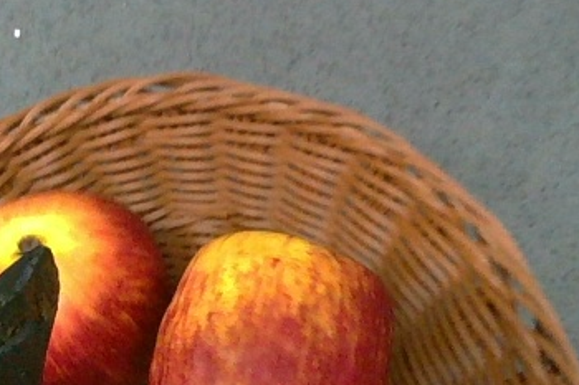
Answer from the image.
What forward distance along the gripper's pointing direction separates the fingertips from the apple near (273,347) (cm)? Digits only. 4
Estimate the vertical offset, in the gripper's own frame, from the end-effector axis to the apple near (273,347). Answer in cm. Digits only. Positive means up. -7
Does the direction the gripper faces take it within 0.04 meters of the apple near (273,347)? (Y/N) N
